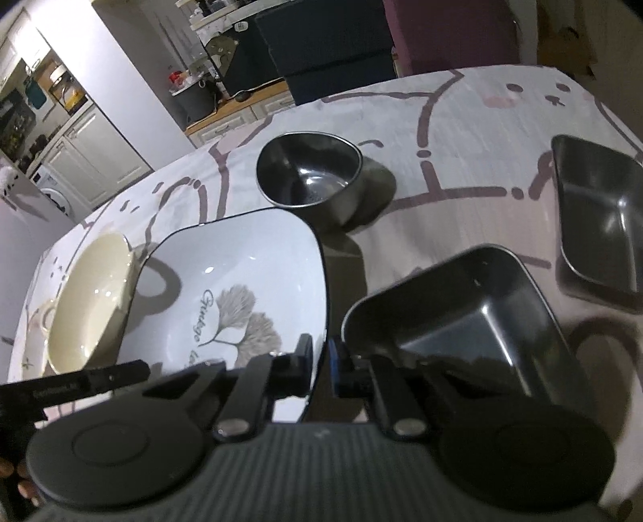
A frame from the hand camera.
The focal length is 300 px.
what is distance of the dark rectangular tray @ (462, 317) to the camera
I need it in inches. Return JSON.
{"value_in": 7.0}
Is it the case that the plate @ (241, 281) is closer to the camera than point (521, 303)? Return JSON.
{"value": false}
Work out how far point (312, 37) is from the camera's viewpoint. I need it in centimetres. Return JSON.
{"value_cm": 71.3}
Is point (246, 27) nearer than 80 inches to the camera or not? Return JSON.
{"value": true}
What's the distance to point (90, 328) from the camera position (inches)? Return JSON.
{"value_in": 11.8}
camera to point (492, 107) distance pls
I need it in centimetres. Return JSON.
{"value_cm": 26.6}
